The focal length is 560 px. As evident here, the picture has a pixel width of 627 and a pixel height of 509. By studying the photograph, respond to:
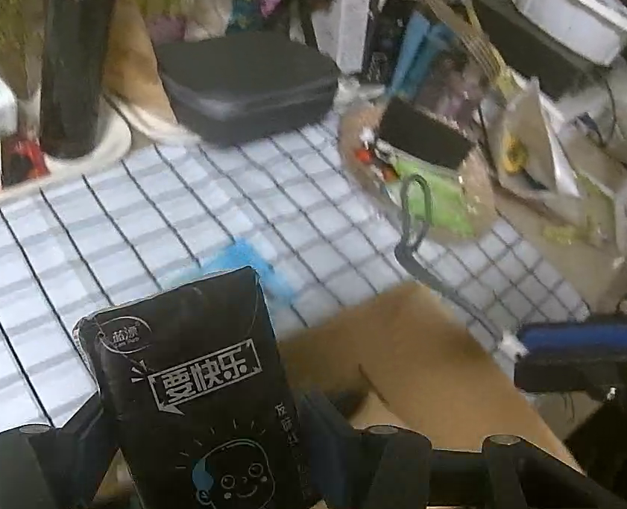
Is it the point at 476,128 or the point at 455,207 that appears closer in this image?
the point at 455,207

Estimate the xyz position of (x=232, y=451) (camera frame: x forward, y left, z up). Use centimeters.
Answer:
(12.8, 1.9, -4.8)

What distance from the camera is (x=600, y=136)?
0.928 m

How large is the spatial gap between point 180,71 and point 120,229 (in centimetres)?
19.7

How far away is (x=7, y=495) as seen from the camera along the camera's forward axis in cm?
6.6

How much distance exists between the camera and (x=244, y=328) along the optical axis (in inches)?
5.39

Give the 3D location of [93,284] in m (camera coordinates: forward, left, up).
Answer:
(0.446, 0.187, -0.025)

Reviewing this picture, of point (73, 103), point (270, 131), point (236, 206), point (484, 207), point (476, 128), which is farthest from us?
point (476, 128)

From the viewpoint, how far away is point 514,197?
0.771 metres

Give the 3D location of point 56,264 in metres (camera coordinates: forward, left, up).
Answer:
(0.444, 0.222, -0.008)

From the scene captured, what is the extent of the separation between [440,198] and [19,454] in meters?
0.612

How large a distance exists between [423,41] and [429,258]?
1.088 feet

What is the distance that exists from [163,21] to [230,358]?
25.33 inches

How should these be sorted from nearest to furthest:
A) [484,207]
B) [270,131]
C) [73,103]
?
[73,103], [270,131], [484,207]

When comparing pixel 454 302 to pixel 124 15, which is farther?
pixel 454 302

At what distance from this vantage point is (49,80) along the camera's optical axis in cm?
46.5

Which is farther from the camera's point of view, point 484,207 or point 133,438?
point 484,207

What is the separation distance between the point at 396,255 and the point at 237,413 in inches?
19.01

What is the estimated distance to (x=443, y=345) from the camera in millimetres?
327

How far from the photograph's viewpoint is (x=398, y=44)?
0.772 m

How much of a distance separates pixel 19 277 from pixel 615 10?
875 mm

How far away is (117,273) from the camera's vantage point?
0.463 m

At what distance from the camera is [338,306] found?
52.1 centimetres
